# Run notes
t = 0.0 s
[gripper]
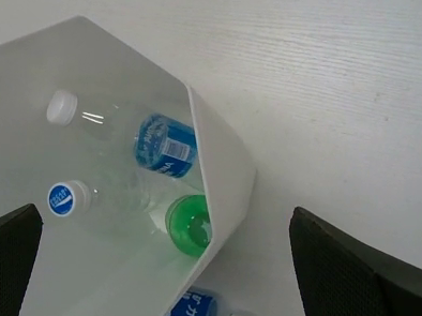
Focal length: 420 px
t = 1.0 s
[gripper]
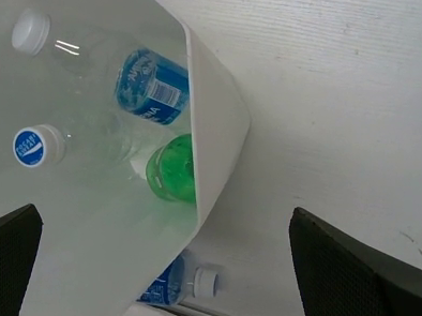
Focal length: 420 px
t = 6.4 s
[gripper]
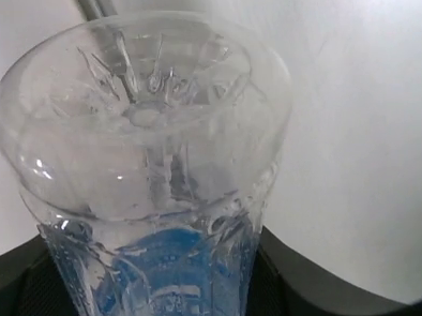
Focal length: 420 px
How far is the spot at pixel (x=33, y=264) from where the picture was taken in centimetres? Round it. Roughly 9cm
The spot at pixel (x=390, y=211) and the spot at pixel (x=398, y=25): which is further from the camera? The spot at pixel (x=390, y=211)
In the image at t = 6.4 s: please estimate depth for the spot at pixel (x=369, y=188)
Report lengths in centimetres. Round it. Roughly 25cm
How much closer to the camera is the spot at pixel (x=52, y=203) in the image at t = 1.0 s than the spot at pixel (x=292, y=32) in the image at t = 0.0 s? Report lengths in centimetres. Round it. 15cm
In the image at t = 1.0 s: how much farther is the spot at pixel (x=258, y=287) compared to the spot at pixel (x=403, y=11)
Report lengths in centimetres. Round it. Roughly 6cm
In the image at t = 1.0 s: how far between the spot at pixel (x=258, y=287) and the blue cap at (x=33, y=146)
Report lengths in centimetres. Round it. Roughly 30cm
